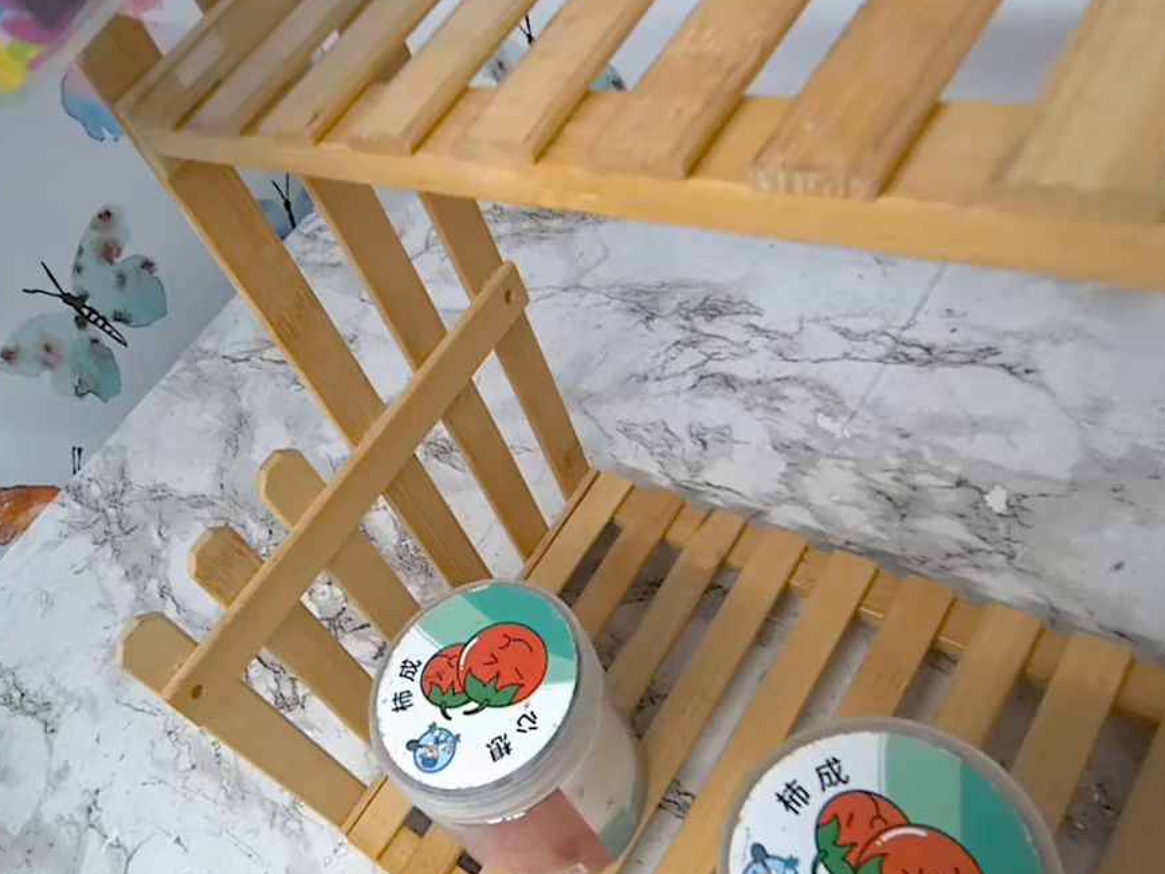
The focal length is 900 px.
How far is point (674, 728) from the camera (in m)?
0.376
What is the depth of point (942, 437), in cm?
42.3
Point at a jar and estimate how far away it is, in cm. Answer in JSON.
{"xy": [508, 748], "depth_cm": 29.9}
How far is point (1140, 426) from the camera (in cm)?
38.9
